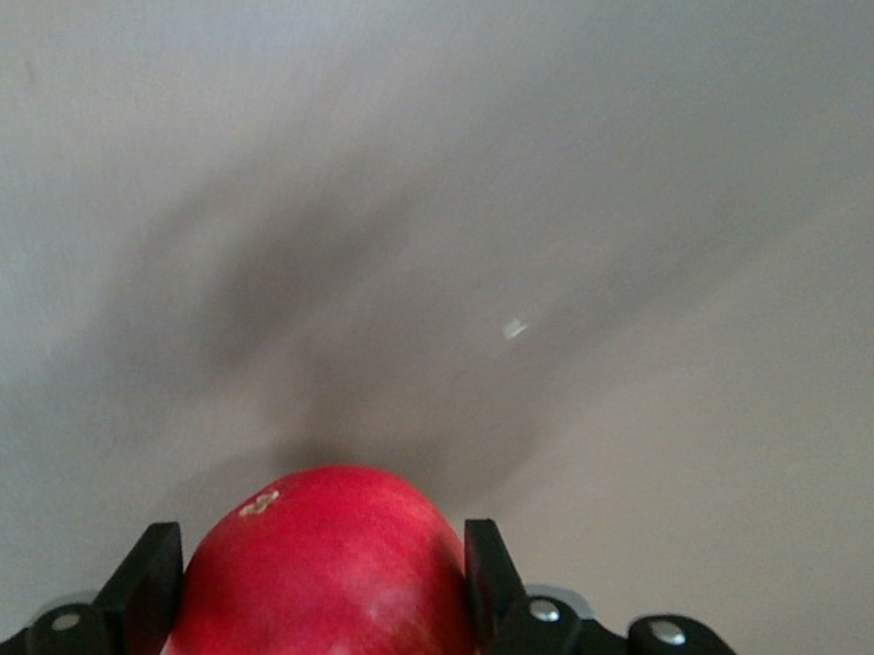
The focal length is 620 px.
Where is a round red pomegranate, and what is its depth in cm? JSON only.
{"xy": [322, 593], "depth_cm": 12.7}
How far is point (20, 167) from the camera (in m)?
0.17
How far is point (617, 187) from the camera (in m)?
0.19
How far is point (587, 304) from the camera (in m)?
0.20
